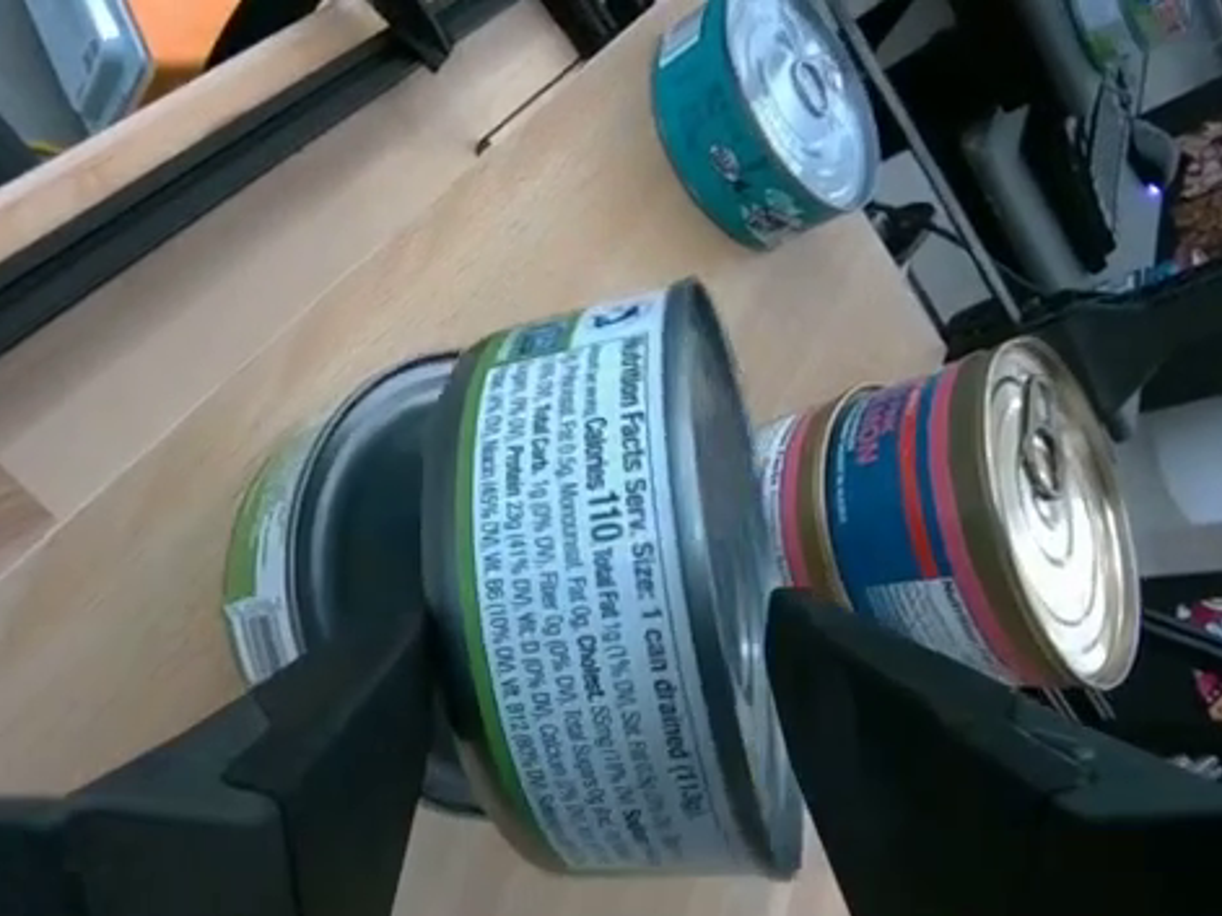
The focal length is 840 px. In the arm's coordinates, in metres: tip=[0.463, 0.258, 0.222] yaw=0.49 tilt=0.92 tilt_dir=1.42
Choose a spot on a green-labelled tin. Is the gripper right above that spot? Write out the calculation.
Green-labelled tin: at (600, 572)
Spot straight below the gripper: (606, 622)
Offset right in the image ≈ -0.012 m
Offset up in the image ≈ 0.003 m
Image right, in the arm's axes = (cos(yaw), sin(yaw)) = (cos(0.49), sin(0.49)) = (0.882, 0.471)
Image up, in the arm's axes = (-sin(yaw), cos(yaw)) = (-0.471, 0.882)
Move = offset right * image right + offset up * image up = -0.012 * (0.882, 0.471) + 0.003 * (-0.471, 0.882) = (-0.012, -0.003) m
Target = tip + move = (0.463, 0.258) + (-0.012, -0.003) = (0.451, 0.255) m
Length of the move = sqrt((-0.012)^2 + (-0.003)^2) = 0.012 m
Lined up (within 0.02 m)? 0.012 < 0.02, so yes
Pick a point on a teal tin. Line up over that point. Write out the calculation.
Teal tin: at (756, 107)
Spot straight below the gripper: (606, 622)
Offset right in the image ≈ 0.103 m
Offset up in the image ≈ 0.173 m
Image right, in the arm's axes = (cos(yaw), sin(yaw)) = (cos(0.49), sin(0.49)) = (0.882, 0.471)
Image up, in the arm's axes = (-sin(yaw), cos(yaw)) = (-0.471, 0.882)
Move = offset right * image right + offset up * image up = 0.103 * (0.882, 0.471) + 0.173 * (-0.471, 0.882) = (0.009, 0.201) m
Target = tip + move = (0.463, 0.258) + (0.009, 0.201) = (0.472, 0.459) m
Length of the move = sqrt(0.009^2 + 0.201^2) = 0.201 m
Lined up before the move (within 0.02 m)? 0.201 >= 0.02, so no
